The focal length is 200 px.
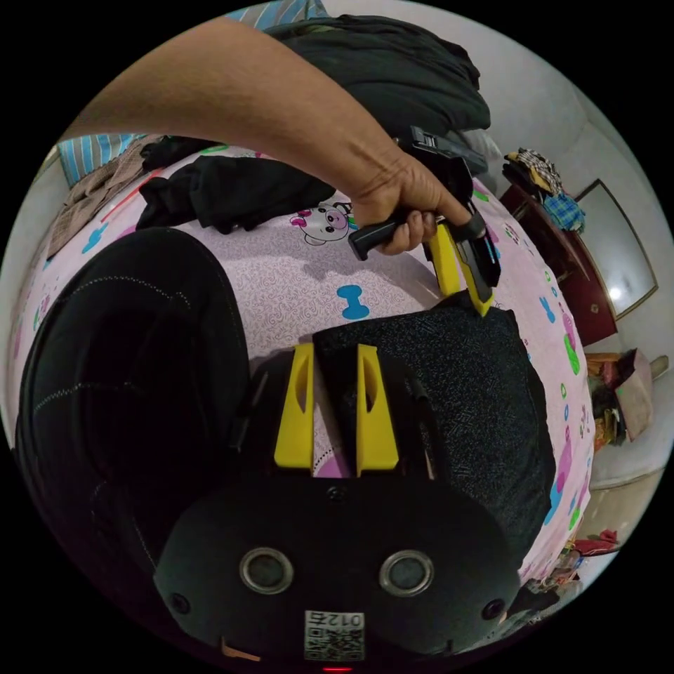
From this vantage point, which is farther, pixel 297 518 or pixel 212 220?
pixel 212 220

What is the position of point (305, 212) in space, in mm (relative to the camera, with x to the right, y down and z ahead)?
(-51, -216, 283)

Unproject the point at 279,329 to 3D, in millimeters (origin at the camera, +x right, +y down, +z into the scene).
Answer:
(-61, -15, 210)

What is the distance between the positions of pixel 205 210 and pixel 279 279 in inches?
6.52

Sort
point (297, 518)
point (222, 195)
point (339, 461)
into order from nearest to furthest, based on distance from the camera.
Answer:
point (297, 518)
point (339, 461)
point (222, 195)

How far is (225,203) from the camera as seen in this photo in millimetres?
217

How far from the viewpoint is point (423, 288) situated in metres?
0.269

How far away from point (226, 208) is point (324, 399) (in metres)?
0.291

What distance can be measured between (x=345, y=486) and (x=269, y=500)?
2.2 centimetres

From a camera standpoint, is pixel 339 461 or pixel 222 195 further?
pixel 222 195

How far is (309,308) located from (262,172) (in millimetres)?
251

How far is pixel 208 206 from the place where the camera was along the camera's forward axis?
208 millimetres

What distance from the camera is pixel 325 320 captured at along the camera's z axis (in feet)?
0.732

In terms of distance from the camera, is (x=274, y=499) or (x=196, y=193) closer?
(x=274, y=499)

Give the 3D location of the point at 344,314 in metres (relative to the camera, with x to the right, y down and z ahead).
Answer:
(0.010, -0.033, 0.229)

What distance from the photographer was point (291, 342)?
20.7 cm

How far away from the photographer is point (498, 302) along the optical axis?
1.001 feet

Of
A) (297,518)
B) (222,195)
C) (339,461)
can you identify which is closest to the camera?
(297,518)

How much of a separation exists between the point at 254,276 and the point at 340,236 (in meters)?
0.143

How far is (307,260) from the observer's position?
249mm

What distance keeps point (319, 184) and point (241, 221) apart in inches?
5.97

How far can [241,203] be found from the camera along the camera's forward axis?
228 millimetres

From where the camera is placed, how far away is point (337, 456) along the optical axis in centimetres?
17.5
